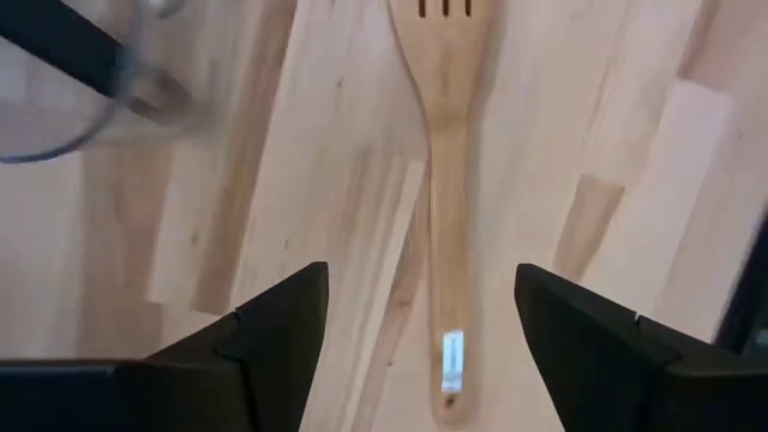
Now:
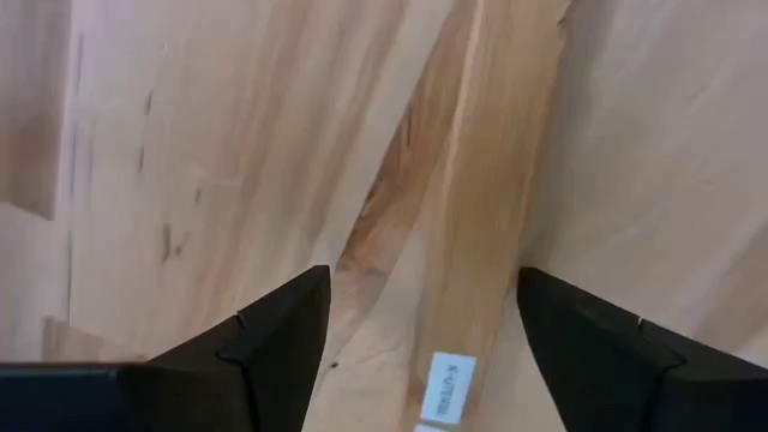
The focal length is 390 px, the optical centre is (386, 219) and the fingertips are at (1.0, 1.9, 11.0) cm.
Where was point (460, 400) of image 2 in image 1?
[460, 357]
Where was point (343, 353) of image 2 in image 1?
[395, 356]
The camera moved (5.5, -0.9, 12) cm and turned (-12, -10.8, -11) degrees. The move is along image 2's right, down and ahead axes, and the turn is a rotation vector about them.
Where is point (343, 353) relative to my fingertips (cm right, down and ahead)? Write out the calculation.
Match in image 1: (395, 356)
Lens distortion: small
Without the rotation = (395, 356) rotated by (12, 10.8, 11) degrees = (449, 277)
Shift in x = 449 - 343 = 106 px
Pixels from centre = 449 - 386 = 63 px
Depth = (focal length * move right - pixels from centre * move ahead) / shift = (390 * 5.5 - 63 * 12) / 106 = (2145 - 756) / 106 = 1389 / 106 = 13.1 cm
Right of the camera = (x - centre x) * depth / focal length = (343 - 386) * 13.1 / 390 = -1.4 cm
Down from the camera = (y - centre y) * depth / focal length = (353 - 219) * 13.1 / 390 = 4.5 cm
Offset = (right, down, depth) - fingertips = (-1.4, 4.5, 13.1) - (1.0, 1.9, 11.0) = (-2.4, 2.6, 2.1) cm
Between the fingers? no
